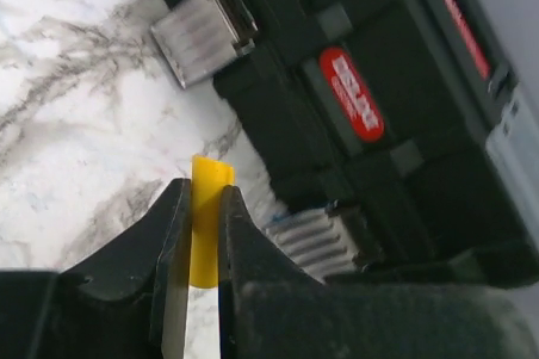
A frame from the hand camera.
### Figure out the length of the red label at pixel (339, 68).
3.2 inches

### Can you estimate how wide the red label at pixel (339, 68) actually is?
1.0 inches

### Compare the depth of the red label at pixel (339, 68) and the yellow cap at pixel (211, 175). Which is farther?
the red label

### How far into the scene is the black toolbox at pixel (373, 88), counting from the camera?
14.3 inches

